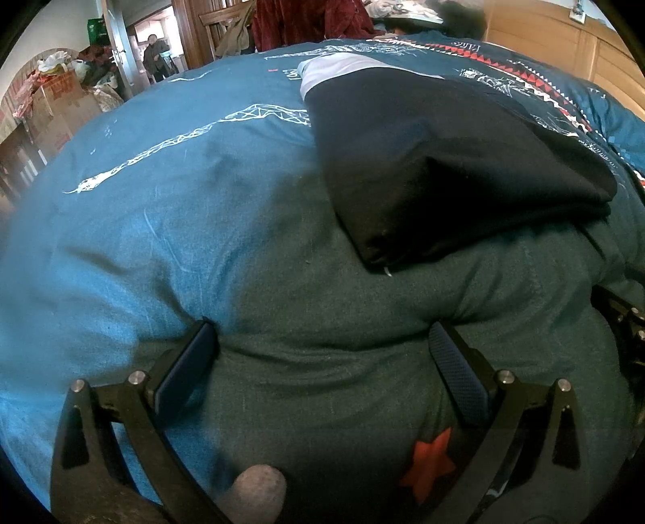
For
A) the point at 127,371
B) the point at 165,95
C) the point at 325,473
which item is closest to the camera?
the point at 325,473

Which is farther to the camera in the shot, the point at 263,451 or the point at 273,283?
the point at 273,283

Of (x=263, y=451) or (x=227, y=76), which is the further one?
(x=227, y=76)

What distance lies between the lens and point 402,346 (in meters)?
0.096

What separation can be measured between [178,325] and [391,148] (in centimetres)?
13.2

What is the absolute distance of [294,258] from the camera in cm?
11.0

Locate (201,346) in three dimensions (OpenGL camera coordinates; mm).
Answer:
(-46, -34, -85)

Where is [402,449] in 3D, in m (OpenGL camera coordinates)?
(0.030, -0.069, -0.067)

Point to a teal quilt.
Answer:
[161,225]

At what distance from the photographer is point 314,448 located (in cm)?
7.0

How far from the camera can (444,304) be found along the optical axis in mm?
95

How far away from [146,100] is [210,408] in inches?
23.43

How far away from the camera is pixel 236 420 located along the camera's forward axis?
7.6 cm

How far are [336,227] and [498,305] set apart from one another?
0.088m

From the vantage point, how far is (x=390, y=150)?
10.8 centimetres

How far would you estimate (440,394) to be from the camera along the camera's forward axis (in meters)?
0.078

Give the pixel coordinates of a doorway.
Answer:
[161, 48]

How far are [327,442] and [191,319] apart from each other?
0.079 metres

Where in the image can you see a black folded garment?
(435,161)

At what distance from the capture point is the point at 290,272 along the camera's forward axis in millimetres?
107
